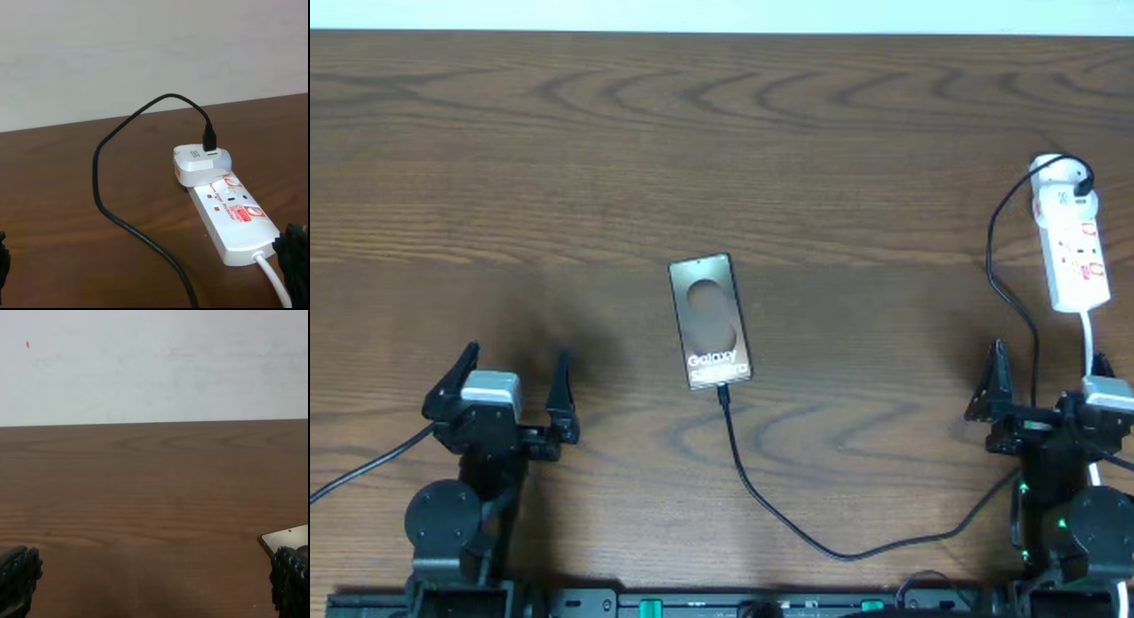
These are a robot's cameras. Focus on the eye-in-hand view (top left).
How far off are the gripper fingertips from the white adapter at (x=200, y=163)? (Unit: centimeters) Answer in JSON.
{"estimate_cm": 25.5}
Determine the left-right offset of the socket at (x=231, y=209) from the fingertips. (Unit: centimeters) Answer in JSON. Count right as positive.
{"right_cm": 10.6}
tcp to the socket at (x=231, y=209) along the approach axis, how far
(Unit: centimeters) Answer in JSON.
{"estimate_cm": 18.0}
